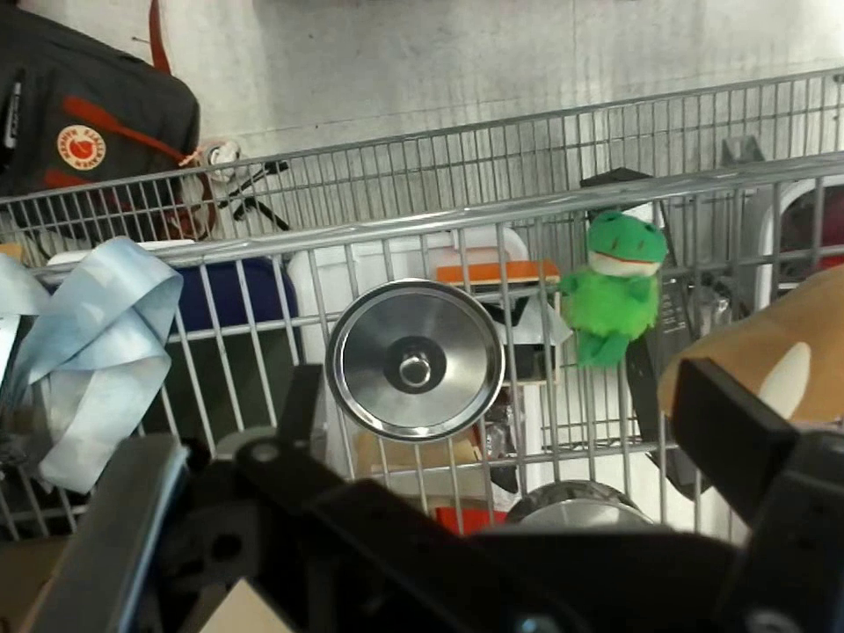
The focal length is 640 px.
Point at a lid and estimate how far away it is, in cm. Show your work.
Pixel: (416, 350)
Opposite edges: (383, 285), (444, 436)
Apparent size = sqrt((444 - 383)^2 + (436 - 285)^2) = 163 px
Real size: about 8.9 cm
Distance from the camera = focal length * real size / apparent size = 640 * 8.9 / 163 = 34.9 cm
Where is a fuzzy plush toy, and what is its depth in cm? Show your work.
Pixel: (611, 291)
Opposite edges: (599, 366), (620, 213)
Apparent size = sqrt((620 - 599)^2 + (366 - 213)^2) = 154 px
Real size: about 7.6 cm
Distance from the camera = focal length * real size / apparent size = 640 * 7.6 / 154 = 31.6 cm
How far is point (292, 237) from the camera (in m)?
0.34
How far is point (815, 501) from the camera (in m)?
0.10
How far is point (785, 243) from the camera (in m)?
0.33
